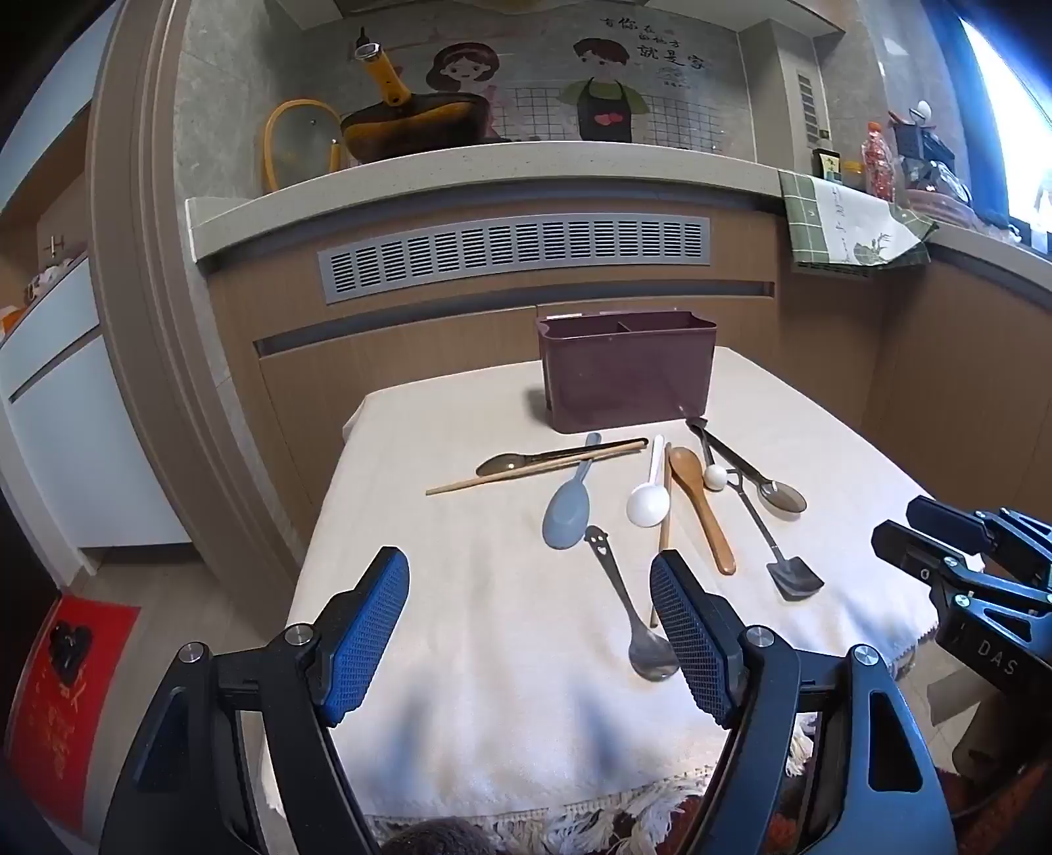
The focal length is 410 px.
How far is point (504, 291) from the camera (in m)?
0.554
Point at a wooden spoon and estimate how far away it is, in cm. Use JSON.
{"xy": [688, 470], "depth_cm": 33.7}
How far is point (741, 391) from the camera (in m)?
0.479
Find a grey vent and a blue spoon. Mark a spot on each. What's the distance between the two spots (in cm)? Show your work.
Grey vent: at (454, 250), depth ≈ 50.7 cm
Blue spoon: at (564, 523), depth ≈ 29.4 cm
Offset across the image ≈ 35.0 cm
Depth offset = 50.7 - 29.4 = 21.3 cm
Total distance = √(offset across the image² + depth offset²) = √(35.0² + 21.3²) = 41.0 cm
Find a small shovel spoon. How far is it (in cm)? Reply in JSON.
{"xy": [794, 580], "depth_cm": 22.5}
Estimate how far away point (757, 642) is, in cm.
6.8
